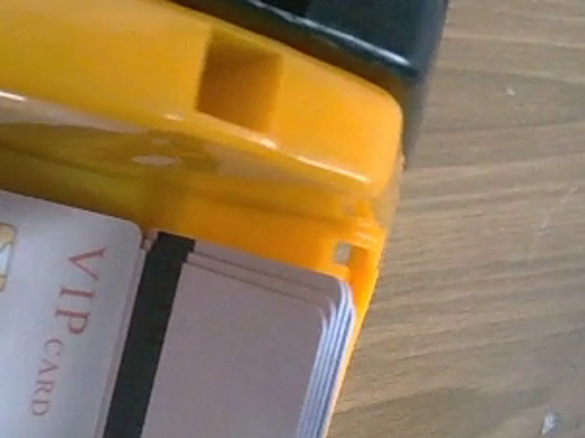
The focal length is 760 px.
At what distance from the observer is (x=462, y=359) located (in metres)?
0.190

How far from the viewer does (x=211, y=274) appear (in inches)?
4.50

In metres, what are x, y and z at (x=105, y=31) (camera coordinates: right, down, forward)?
(-0.014, -0.014, 0.057)

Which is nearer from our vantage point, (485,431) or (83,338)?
(83,338)

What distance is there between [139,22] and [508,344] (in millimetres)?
162

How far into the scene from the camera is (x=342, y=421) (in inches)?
6.77

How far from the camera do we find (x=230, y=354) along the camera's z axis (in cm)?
10.9

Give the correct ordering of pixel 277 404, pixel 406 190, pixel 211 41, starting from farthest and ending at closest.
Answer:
pixel 406 190, pixel 277 404, pixel 211 41

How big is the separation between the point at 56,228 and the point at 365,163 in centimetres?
6.4

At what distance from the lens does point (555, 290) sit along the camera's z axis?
20.4cm

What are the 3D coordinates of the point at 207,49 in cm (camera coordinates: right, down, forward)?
(-0.7, -1.3, 6.2)

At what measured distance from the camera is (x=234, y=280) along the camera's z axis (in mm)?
111

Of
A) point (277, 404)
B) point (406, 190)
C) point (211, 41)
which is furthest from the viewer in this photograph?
point (406, 190)

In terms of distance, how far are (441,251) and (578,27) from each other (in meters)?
0.068

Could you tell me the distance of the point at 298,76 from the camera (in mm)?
66

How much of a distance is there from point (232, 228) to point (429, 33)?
0.173 ft

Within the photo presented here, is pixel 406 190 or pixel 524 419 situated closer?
pixel 406 190

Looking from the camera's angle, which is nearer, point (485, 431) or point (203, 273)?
point (203, 273)

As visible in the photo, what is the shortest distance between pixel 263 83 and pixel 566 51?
0.152 meters

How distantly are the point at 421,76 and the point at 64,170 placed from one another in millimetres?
70

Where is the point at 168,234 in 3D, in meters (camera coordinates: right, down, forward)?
(-0.020, 0.003, 0.123)

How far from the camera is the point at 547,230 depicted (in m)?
0.200

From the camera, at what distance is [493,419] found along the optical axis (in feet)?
0.649
